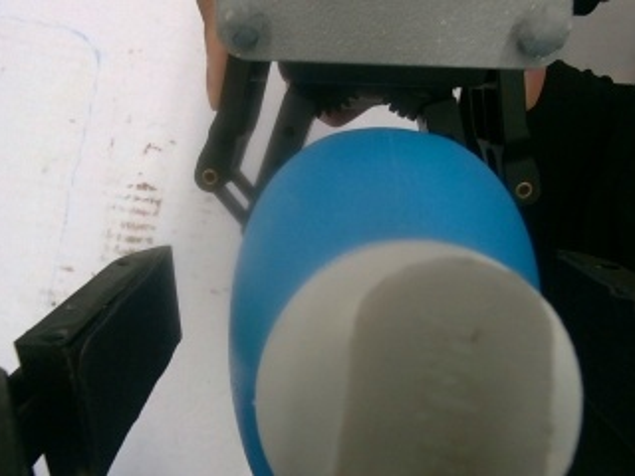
Which has the larger distance to the camera, the white cap at (x=419, y=365) or the spot at (x=618, y=66)? Return JSON.
=> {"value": "spot at (x=618, y=66)"}
Work out whether the spot at (x=60, y=369) or the spot at (x=632, y=40) is the more distant one. Return JSON.
=> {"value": "spot at (x=632, y=40)"}
Find the depth of the spot at (x=592, y=203). [cm] A rough figure will do. Return JSON.
=> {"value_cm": 42}
please estimate depth for the spot at (x=508, y=211)
[cm] A rough figure will do. Return JSON.
=> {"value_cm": 9}
Please determine whether the spot at (x=239, y=102) is closer to the camera than the spot at (x=576, y=121). Return JSON.
=> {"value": true}
Next, the distance between the white cap at (x=419, y=365) and the spot at (x=60, y=369). [cm] A rough figure will do. Return JSON.
=> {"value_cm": 5}
